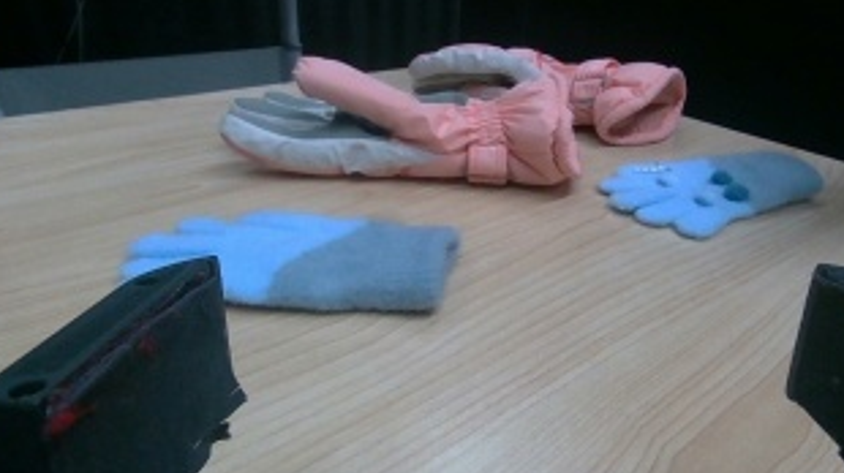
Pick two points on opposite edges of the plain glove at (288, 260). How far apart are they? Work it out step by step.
Real size ≈ 13.6 cm
Opposite edges: (130, 251), (450, 270)
Size in pixels = √((450 − 130)² + (270 − 251)²) = 321 px
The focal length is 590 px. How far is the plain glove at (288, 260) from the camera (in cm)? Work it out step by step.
Distance from the camera = focal length × real size ÷ size in pixels = 590 × 13.6 ÷ 321 = 25.0 cm
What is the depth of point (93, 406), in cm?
6.2
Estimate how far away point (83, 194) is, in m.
0.309
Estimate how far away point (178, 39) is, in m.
1.261
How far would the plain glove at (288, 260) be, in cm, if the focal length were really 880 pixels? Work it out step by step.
Distance from the camera = focal length × real size ÷ size in pixels = 880 × 13.6 ÷ 321 = 37.3 cm
